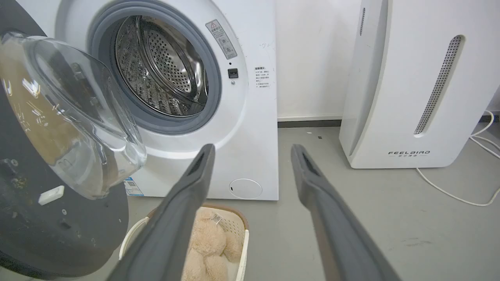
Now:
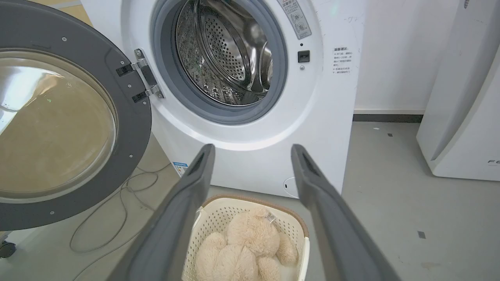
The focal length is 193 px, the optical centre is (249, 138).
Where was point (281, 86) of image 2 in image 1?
[217, 98]
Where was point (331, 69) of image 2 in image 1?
[254, 84]
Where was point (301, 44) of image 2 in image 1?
[230, 63]
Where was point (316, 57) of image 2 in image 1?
[243, 74]
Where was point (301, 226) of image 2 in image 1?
[243, 223]
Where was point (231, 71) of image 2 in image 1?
[177, 84]
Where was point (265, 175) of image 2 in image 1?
[212, 180]
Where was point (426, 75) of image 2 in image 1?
[343, 87]
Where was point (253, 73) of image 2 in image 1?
[199, 86]
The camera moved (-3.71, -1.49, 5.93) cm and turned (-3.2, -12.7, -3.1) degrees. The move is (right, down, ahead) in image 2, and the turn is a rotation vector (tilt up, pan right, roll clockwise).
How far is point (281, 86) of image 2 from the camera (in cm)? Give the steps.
In image 1: (217, 98)
Lens distortion: small
Without the rotation = (217, 98) rotated by (3.2, 12.7, 3.1) degrees = (262, 87)
Disparity in x = 262 - 281 = -19 px
Pixels from centre = 262 - 249 = 13 px
Depth = (focal length * move right - pixels from centre * move ahead) / disparity = (193 * (-3.71) - 13 * 5.93) / (-19) = (-716.03 - 77.09) / (-19) = -793.12 / (-19) = 41.7 cm
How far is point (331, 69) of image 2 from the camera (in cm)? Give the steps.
In image 1: (254, 84)
Lens distortion: small
Without the rotation = (254, 84) rotated by (3.2, 12.7, 3.1) degrees = (302, 72)
Disparity in x = 302 - 331 = -29 px
Pixels from centre = 302 - 249 = 53 px
Depth = (focal length * move right - pixels from centre * move ahead) / disparity = (193 * (-3.71) - 53 * 5.93) / (-29) = (-716.03 - 314.29) / (-29) = -1030.32 / (-29) = 35.5 cm
